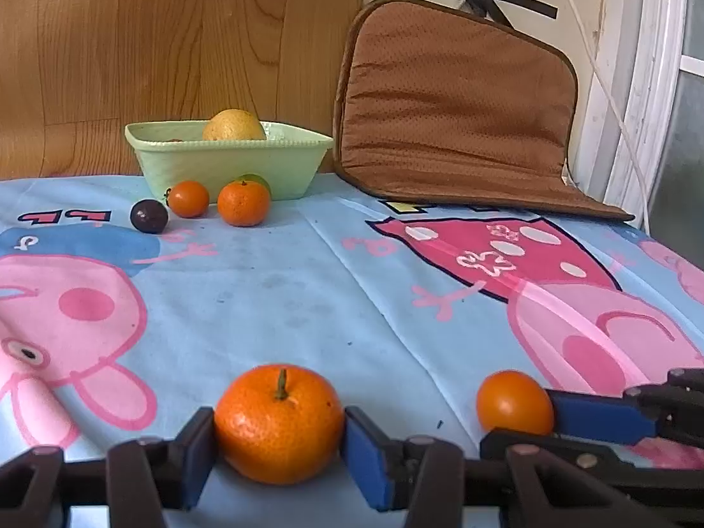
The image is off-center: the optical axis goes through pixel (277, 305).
Q: Taking the camera as the origin, where is the dark plum? Express it as x, y, z in mm along x right, y down, z forward.
A: -90, -61, 304
Q: Compute the position of the stemmed mandarin relative to the camera in mm. Axis convention: x right, y down, z forward.
A: -2, 33, 133
